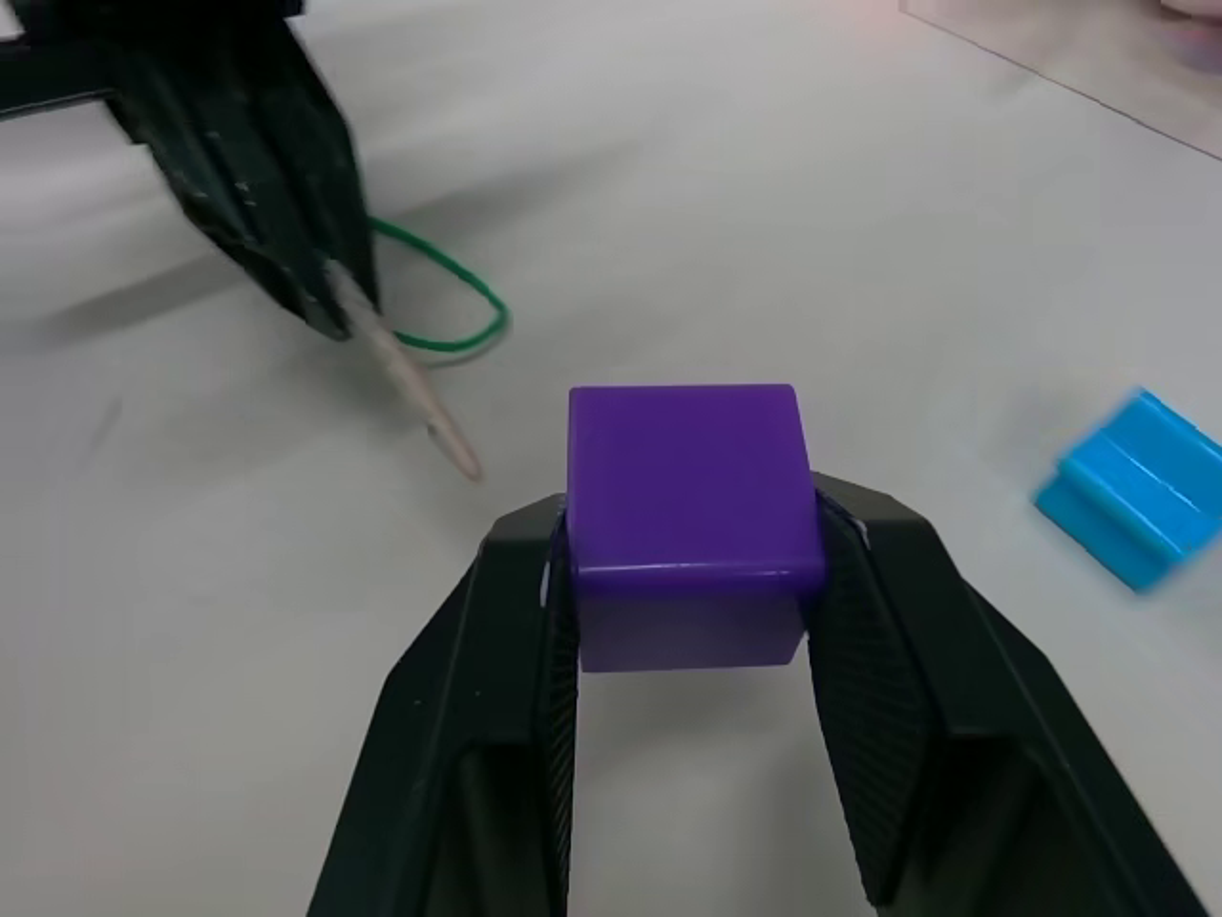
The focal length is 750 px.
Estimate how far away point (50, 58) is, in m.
0.138
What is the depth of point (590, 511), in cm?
8.4
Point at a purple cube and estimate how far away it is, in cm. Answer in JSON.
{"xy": [692, 501], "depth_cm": 8.4}
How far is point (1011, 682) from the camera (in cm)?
6.2
